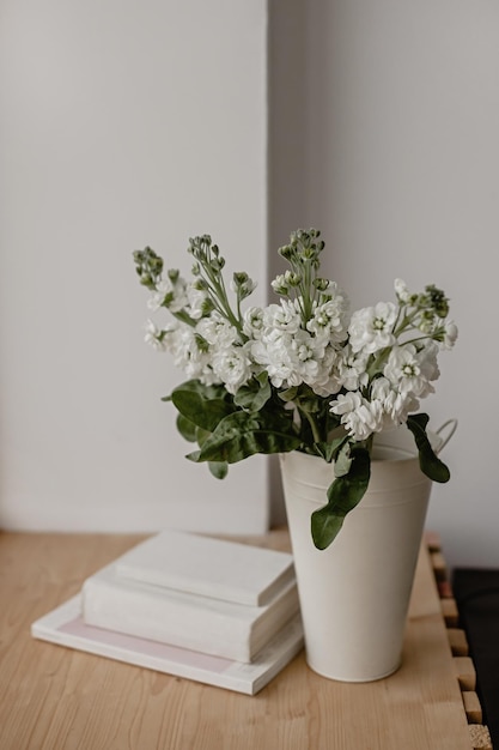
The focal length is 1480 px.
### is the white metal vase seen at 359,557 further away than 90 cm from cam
Yes

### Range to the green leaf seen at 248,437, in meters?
1.368 m

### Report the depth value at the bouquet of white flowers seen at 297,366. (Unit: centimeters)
129.7 cm

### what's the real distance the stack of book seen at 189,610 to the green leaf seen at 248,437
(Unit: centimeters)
21.1 cm

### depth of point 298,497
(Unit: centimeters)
140.8 cm

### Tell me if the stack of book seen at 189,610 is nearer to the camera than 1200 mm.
No

